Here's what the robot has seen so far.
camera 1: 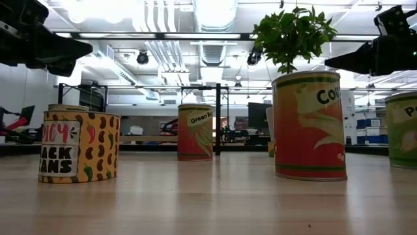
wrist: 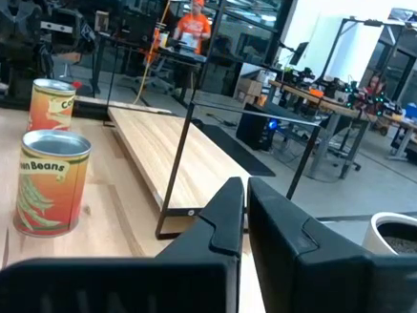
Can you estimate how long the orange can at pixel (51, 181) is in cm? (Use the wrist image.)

11.4 centimeters.

